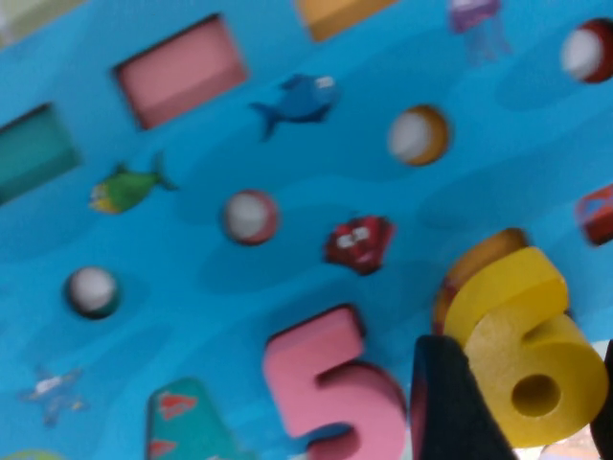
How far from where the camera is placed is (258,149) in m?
0.117

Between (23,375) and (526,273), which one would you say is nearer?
(526,273)

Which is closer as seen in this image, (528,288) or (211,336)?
(528,288)

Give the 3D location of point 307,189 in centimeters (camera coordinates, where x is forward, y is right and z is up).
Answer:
(11.8, 0.0, 0.9)

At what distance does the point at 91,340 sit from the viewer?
127 mm

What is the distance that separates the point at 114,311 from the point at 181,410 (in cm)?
2.8

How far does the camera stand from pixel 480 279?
11.1 cm

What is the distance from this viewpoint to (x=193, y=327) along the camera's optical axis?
12.6 cm

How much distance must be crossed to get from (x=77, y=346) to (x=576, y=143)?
4.40 inches

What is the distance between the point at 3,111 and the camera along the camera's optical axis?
11.7 centimetres

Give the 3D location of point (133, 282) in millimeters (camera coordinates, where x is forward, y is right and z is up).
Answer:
(124, -37, -10)

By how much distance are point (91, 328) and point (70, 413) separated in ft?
0.071

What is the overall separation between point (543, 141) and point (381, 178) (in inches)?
1.27

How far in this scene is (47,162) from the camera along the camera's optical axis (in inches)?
4.78

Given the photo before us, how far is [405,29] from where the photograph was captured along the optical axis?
11.1cm

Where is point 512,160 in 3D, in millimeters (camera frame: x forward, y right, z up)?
(116, 40, 15)

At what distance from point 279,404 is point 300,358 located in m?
0.011

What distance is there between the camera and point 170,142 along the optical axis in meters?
0.117

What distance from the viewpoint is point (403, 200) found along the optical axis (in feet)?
0.389

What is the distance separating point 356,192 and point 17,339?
0.080 m

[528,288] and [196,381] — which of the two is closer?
[528,288]
